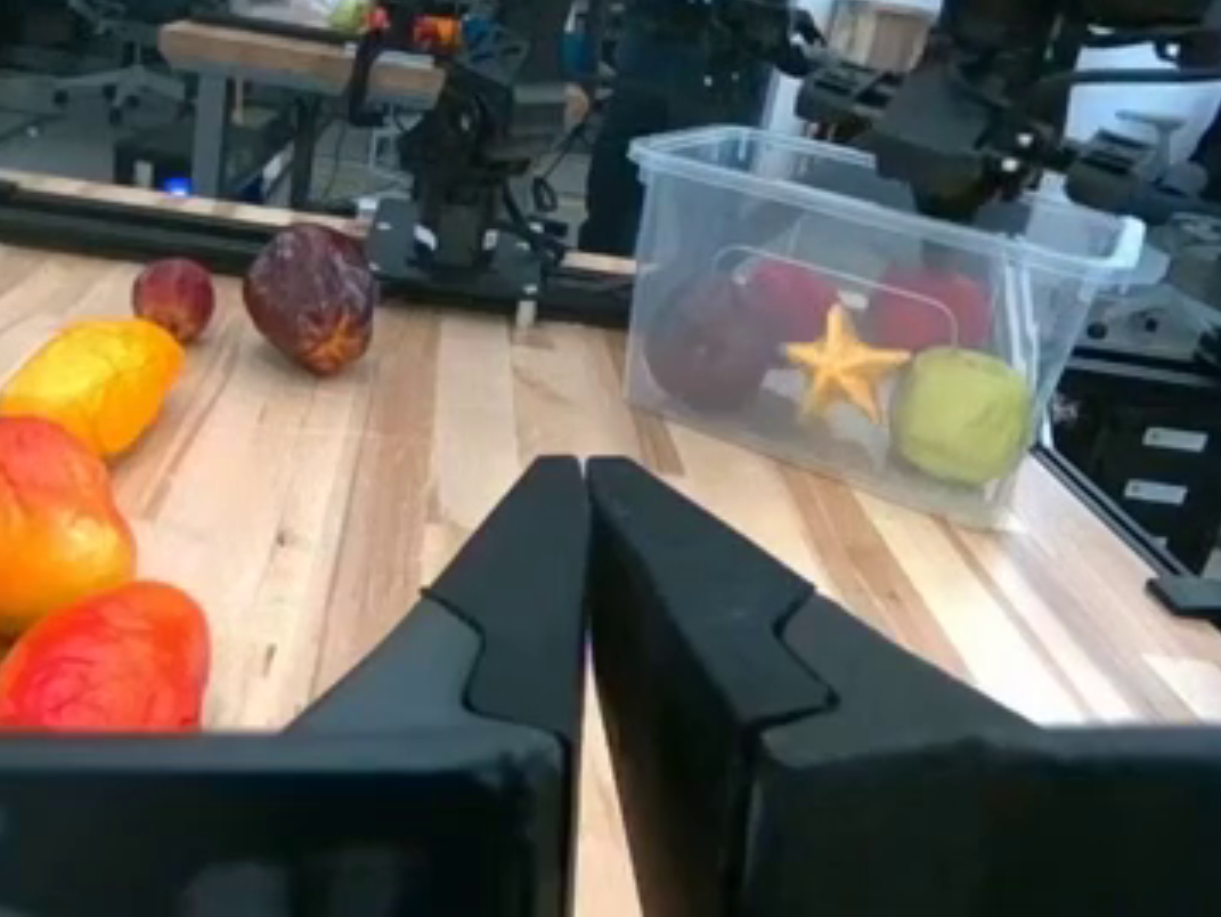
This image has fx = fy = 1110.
**Question:** When the red fruit at pixel 306,285 is moved to the bin at pixel 784,234, does it go right or left in the photo?
**Answer:** Right.

**Question:** In the picture, is the yellow-green round fruit at pixel 959,432 further left or further right than the red fruit at pixel 306,285?
**Answer:** Right.

**Question:** The red fruit at pixel 306,285 narrower than 100 millimeters?
**Answer:** Yep.

